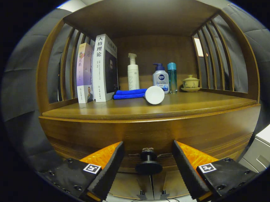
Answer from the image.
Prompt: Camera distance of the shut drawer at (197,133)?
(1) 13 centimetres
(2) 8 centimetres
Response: (1)

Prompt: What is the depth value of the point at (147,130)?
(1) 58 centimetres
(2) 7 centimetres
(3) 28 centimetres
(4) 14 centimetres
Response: (4)

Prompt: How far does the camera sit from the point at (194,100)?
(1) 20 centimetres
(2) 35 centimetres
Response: (1)

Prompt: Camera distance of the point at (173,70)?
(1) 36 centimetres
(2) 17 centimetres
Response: (1)

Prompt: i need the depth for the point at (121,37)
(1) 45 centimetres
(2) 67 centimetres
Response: (1)

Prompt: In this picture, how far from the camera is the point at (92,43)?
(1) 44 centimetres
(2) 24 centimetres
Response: (1)

